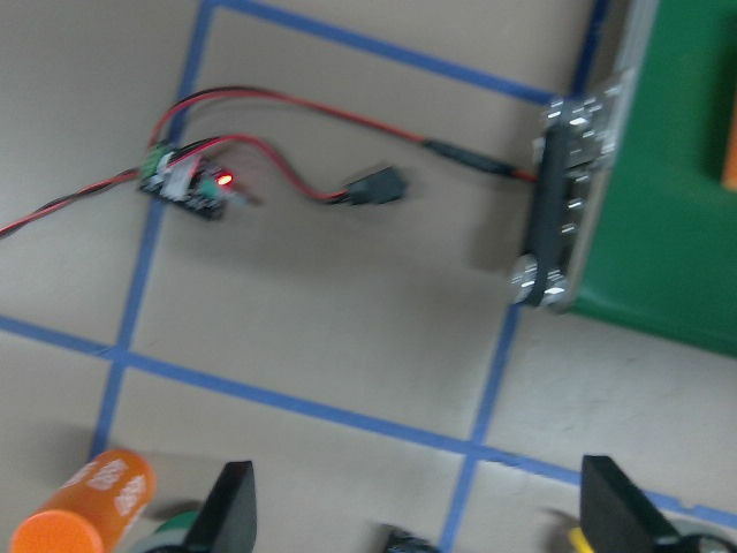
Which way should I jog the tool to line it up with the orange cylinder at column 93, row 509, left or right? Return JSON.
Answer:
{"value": "left"}
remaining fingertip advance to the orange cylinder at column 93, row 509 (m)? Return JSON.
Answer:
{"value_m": 0.114}
